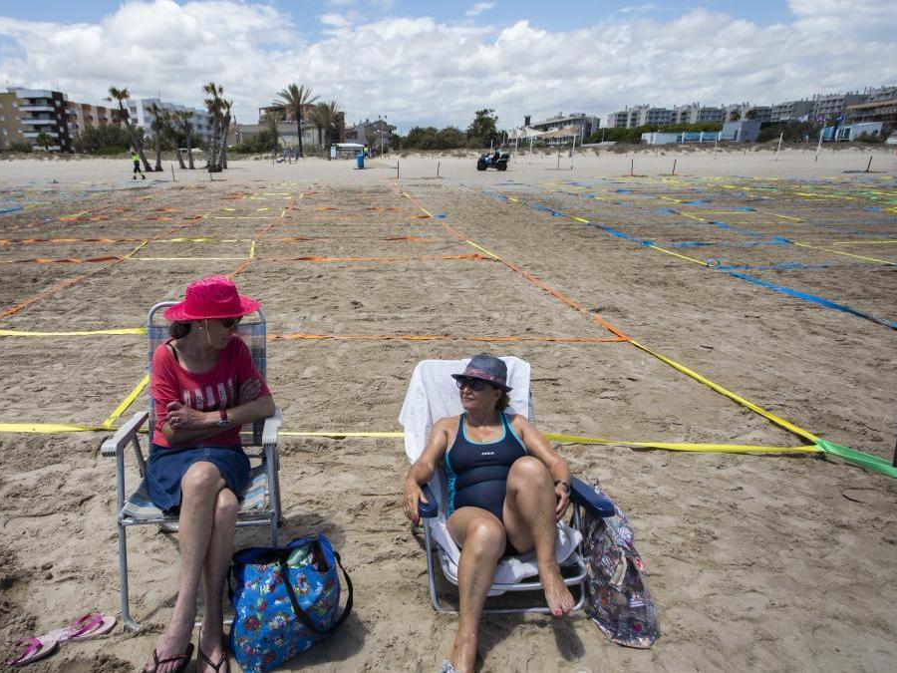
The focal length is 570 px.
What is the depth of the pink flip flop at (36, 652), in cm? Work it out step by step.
Endpoints: (7, 660), (61, 642)
True size ≈ 22.2 cm
Apparent size = √((61 − 7)² + (660 − 642)²) = 57 px
Depth = focal length × true size / apparent size = 570 × 22.2 / 57 = 222.0 cm
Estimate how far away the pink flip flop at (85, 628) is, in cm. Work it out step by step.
Endpoints: (64, 631), (116, 620)
True size ≈ 22.2 cm
Apparent size = √((116 − 64)² + (631 − 620)²) = 53 px
Depth = focal length × true size / apparent size = 570 × 22.2 / 53 = 238.8 cm
